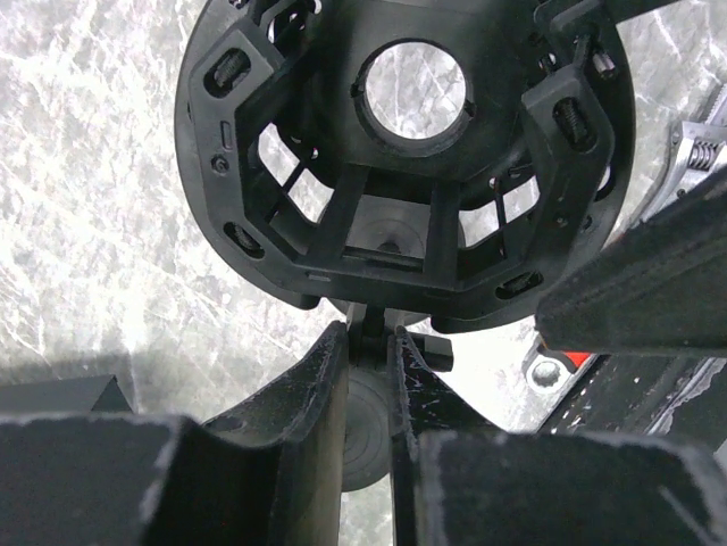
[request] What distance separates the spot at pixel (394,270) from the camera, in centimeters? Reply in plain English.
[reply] The spot at pixel (394,270) sits 11.6 centimeters from the camera.
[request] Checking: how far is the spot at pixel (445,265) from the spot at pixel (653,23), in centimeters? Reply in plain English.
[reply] Taking depth into account, the spot at pixel (445,265) and the spot at pixel (653,23) are 30.9 centimeters apart.
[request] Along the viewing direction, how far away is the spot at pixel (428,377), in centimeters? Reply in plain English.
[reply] Along the camera's viewing axis, the spot at pixel (428,377) is 10.0 centimeters out.
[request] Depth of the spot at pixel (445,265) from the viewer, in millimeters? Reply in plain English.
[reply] From where the picture was taken, the spot at pixel (445,265) is about 118 millimeters away.
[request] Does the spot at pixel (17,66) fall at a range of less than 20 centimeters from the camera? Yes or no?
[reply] no
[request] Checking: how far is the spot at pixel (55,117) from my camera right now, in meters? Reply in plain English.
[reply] From the viewpoint of this photo, the spot at pixel (55,117) is 0.358 meters away.
